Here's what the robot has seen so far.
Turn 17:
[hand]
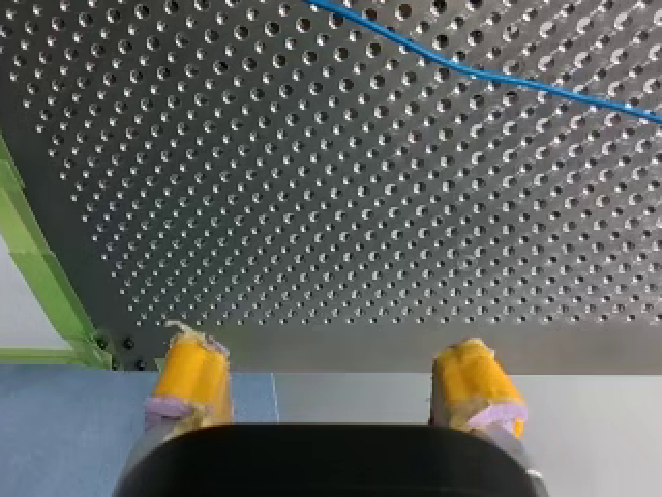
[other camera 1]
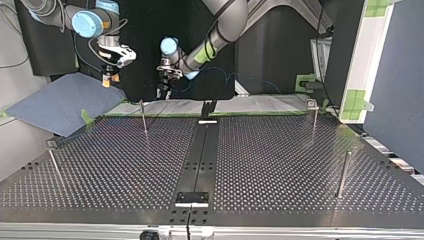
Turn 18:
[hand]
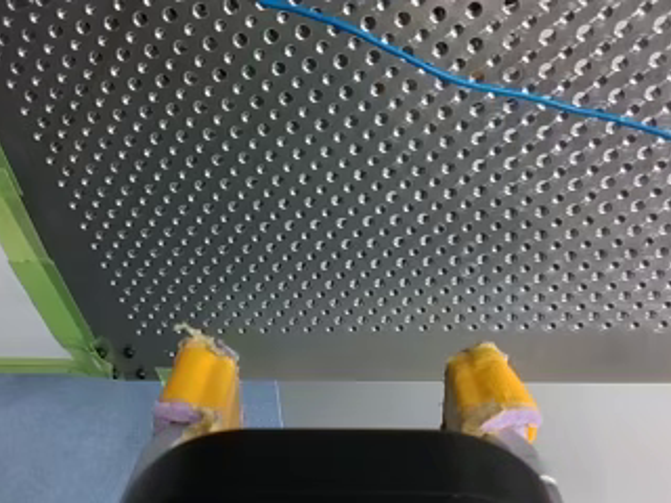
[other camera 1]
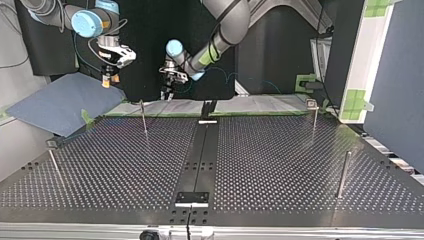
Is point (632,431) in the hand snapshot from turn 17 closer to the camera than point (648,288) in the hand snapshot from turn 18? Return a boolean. False
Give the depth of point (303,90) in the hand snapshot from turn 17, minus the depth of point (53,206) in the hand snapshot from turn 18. -9.4 cm.
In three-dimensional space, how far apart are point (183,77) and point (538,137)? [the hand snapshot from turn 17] About 23.5 cm.
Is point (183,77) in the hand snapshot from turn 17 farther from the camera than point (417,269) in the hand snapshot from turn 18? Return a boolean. False
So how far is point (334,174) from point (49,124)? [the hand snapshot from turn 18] About 20.8 cm.
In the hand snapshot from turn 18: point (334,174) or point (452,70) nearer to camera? Point (452,70).
